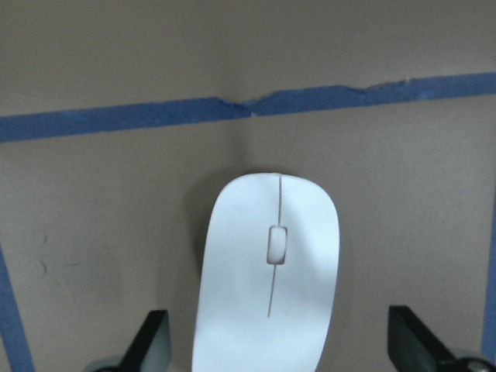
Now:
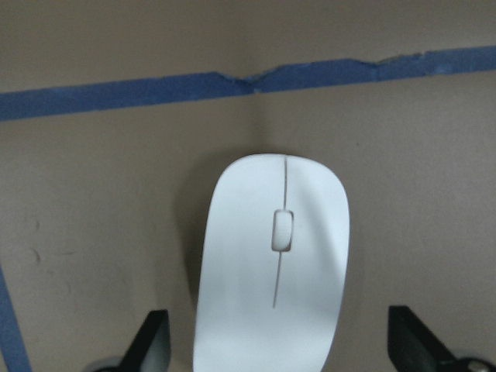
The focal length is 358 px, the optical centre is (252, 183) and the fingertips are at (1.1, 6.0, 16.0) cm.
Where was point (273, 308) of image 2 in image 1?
[268, 317]
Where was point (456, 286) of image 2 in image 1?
[441, 294]
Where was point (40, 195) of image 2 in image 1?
[48, 210]
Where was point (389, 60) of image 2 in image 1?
[376, 86]
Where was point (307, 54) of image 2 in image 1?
[300, 81]
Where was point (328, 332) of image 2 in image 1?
[320, 337]
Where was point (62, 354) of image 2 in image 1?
[66, 359]
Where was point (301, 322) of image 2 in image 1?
[294, 329]
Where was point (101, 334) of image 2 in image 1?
[103, 339]
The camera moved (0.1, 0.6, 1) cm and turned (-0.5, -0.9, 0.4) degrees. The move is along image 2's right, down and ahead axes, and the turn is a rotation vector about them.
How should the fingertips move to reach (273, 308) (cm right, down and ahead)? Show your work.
In image 1: (268, 317)
Lens distortion: small
With the camera's turn undone = (268, 317) rotated by (0.5, 0.9, -0.4) degrees = (275, 313)
Shift in y = 313 - 308 = 5 px, too small to triangulate
Estimated depth ≈ 14.0 cm
Right of the camera = (x - centre x) * depth / focal length = (273 - 252) * 14.0 / 358 = 0.8 cm
Down from the camera = (y - centre y) * depth / focal length = (308 - 183) * 14.0 / 358 = 4.9 cm
Offset = (right, down, depth) - fingertips = (0.8, 4.9, 14.0) - (1.1, 6.0, 16.0) = (-0.3, -1.1, -2.0) cm
Would the fingertips close on that exact spot? maybe
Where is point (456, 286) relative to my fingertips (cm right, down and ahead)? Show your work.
In image 1: (441, 294)
Lens distortion: small
With the camera's turn undone = (441, 294) rotated by (0.5, 0.9, -0.4) degrees = (449, 290)
Shift in x = 449 - 456 = -7 px, too small to triangulate
Estimated depth ≈ 17.6 cm
Right of the camera = (x - centre x) * depth / focal length = (456 - 252) * 17.6 / 358 = 10.0 cm
Down from the camera = (y - centre y) * depth / focal length = (286 - 183) * 17.6 / 358 = 5.1 cm
Offset = (right, down, depth) - fingertips = (10.0, 5.1, 17.6) - (1.1, 6.0, 16.0) = (8.9, -0.9, 1.6) cm
Would the fingertips close on that exact spot? no
